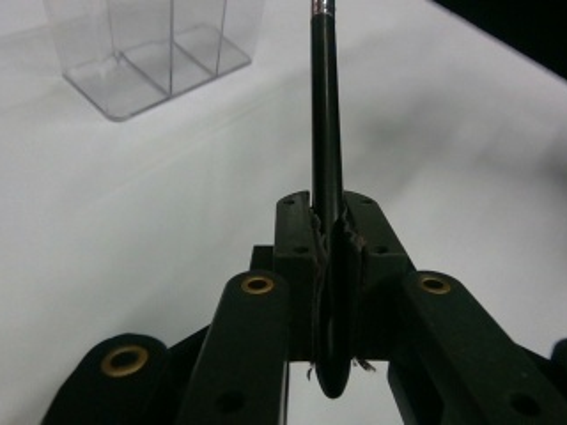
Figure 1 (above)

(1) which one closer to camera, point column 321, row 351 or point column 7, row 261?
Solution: Point column 321, row 351
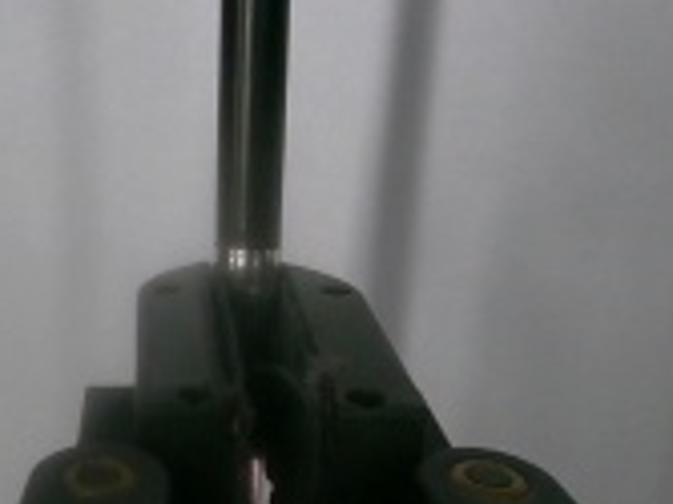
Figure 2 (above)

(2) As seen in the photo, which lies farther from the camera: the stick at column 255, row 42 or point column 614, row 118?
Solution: Point column 614, row 118
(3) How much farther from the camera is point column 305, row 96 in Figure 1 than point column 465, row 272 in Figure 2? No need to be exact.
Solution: 0.12m
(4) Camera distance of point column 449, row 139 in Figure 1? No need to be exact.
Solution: 0.31m
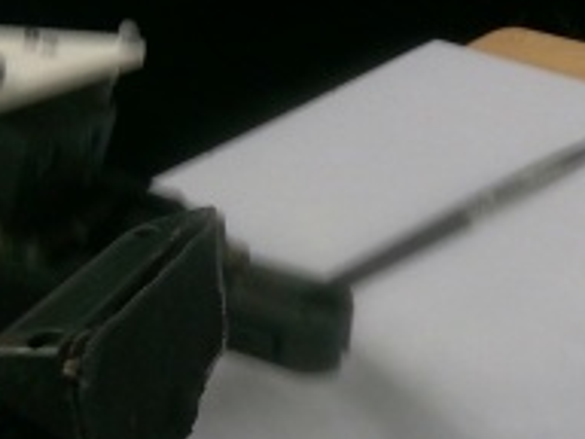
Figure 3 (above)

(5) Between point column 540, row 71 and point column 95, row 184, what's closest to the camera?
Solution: Point column 95, row 184
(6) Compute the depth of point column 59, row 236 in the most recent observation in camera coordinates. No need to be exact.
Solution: 0.23m
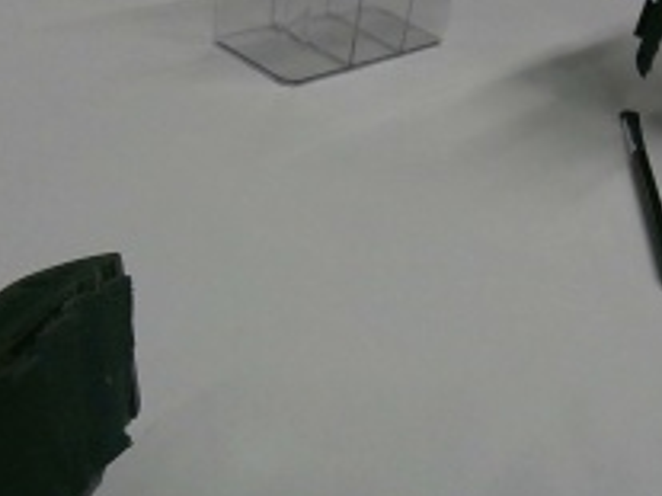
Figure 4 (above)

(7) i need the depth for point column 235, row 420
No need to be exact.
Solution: 0.18m
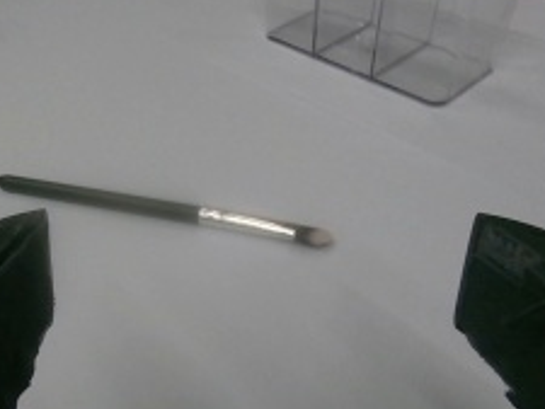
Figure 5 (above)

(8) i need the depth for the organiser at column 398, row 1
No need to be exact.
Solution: 0.27m
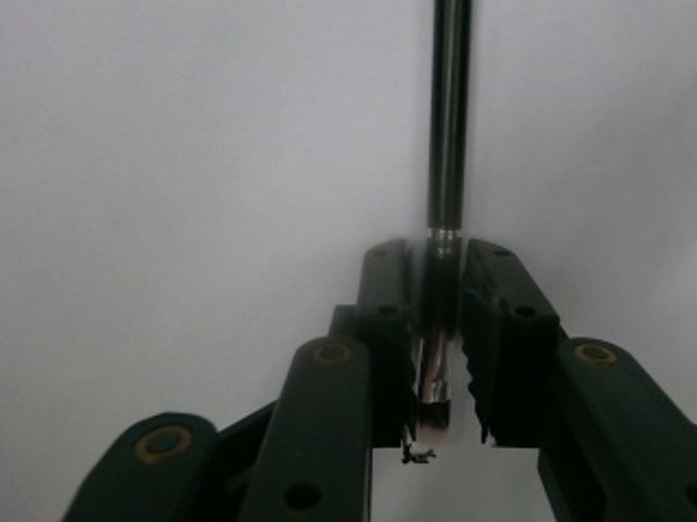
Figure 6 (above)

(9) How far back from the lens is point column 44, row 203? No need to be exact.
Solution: 0.11m
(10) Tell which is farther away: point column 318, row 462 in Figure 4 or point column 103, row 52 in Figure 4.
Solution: Point column 103, row 52 in Figure 4
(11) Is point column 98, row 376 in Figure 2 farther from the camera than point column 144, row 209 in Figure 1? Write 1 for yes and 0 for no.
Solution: 0
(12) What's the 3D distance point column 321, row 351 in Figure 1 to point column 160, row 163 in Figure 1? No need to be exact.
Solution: 0.17m
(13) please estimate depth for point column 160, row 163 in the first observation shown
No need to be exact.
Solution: 0.22m
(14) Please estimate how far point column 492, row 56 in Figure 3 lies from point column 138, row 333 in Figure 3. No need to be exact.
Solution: 0.62m
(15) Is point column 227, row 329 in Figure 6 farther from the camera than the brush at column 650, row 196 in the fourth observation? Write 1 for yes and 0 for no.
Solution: 0
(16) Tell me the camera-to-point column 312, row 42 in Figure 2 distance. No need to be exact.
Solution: 0.17m
